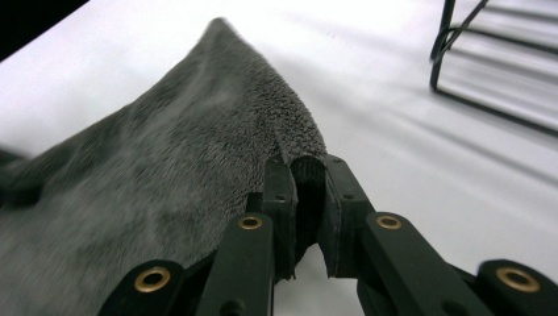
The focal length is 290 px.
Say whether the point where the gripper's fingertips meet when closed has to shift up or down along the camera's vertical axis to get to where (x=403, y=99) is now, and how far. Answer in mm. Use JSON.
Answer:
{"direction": "up", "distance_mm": 45}

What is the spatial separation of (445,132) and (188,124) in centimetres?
15.3

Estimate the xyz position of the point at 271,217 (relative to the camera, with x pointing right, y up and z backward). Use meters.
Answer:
(-0.002, -0.016, -0.078)

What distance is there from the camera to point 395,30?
20.9 centimetres

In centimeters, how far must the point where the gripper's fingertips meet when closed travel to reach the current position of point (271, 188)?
3.0

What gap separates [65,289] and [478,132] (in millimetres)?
247

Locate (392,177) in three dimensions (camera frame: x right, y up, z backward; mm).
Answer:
(62, -10, -154)

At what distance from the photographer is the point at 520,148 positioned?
14.3 cm

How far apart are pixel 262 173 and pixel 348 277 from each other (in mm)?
63

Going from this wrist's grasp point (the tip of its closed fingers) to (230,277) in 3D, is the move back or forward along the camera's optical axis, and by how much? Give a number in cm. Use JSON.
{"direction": "back", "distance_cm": 6.0}

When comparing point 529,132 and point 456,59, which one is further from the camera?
point 456,59

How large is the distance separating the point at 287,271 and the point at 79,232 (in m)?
0.161

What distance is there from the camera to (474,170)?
0.144 meters

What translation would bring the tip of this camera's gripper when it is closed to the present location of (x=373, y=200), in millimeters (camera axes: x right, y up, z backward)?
(41, -14, -38)

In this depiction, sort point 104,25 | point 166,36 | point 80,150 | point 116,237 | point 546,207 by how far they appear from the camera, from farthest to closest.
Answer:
1. point 104,25
2. point 166,36
3. point 80,150
4. point 116,237
5. point 546,207

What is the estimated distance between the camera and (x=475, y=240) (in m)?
0.128

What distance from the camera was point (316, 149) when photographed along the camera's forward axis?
11.3 centimetres

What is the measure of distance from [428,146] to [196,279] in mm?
143

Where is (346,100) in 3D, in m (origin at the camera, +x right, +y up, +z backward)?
(0.045, 0.038, -0.188)

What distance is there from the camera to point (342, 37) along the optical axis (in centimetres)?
22.0

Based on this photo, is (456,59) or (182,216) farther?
(456,59)

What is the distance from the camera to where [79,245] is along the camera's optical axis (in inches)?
6.78

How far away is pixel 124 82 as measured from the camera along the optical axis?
0.888 ft

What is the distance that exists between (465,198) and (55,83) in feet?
1.260

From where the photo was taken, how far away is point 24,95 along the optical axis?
12.20 inches

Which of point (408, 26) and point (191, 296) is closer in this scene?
point (191, 296)

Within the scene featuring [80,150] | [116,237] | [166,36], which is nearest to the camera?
[116,237]
